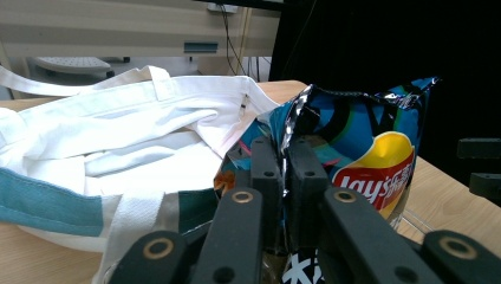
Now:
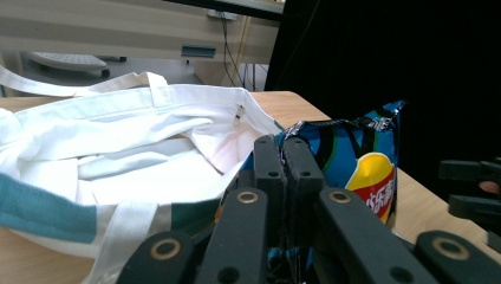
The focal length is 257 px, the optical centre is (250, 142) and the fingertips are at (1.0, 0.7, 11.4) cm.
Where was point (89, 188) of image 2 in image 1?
[96, 184]
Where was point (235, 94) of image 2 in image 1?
[240, 83]
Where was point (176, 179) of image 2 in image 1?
[184, 171]
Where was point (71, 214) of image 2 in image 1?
[76, 206]
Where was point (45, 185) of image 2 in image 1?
[50, 179]
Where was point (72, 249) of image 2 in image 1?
[80, 243]
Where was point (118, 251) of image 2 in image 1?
[125, 242]
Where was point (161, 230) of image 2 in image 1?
[169, 219]
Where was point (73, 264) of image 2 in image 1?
[84, 260]
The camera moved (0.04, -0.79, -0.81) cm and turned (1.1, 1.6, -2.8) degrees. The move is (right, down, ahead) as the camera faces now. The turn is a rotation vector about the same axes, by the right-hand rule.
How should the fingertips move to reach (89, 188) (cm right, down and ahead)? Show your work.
Match in image 1: (96, 184)
Lens distortion: small
Corrected for the turn = (96, 184) rotated by (-1.1, -1.6, 2.8) degrees = (84, 182)
Parallax in y = 182 - 188 = -6 px, too small to triangulate
Depth ~ 28.5 cm
Right of the camera ~ -18.1 cm
Down from the camera ~ 5.2 cm
Offset = (right, down, depth) - fingertips = (-18.1, 5.2, 28.5) - (1.0, 0.7, 11.4) = (-19.1, 4.5, 17.1) cm
Between the fingers? no
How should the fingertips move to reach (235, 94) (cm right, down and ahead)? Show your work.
Match in image 1: (240, 83)
Lens distortion: small
Corrected for the turn = (240, 83) rotated by (-1.1, -1.6, 2.8) degrees = (236, 88)
Parallax in y = 88 - 94 = -6 px, too small to triangulate
Depth ~ 36.7 cm
Right of the camera = (x - centre x) * depth / focal length = (235 - 250) * 36.7 / 257 = -2.1 cm
Down from the camera = (y - centre y) * depth / focal length = (94 - 142) * 36.7 / 257 = -6.9 cm
Offset = (right, down, depth) - fingertips = (-2.1, -6.9, 36.7) - (1.0, 0.7, 11.4) = (-3.1, -7.6, 25.3) cm
Between the fingers? no
